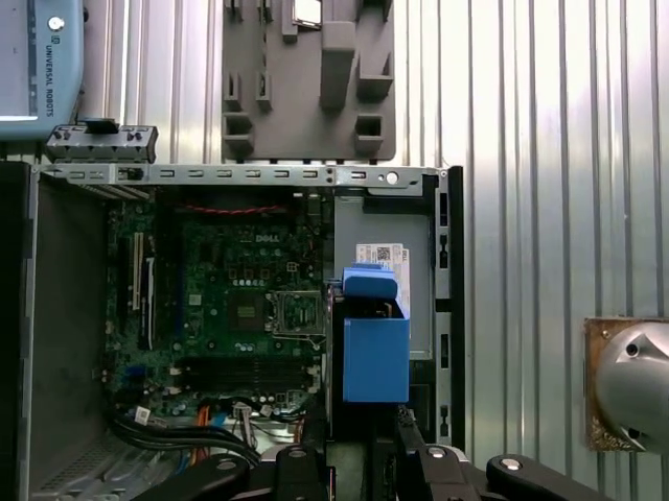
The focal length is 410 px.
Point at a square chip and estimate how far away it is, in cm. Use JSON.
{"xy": [245, 305], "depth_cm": 46.5}
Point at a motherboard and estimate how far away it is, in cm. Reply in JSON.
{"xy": [214, 296], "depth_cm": 46.5}
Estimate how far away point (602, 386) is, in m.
0.47
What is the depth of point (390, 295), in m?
0.13
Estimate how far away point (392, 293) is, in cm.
13.0
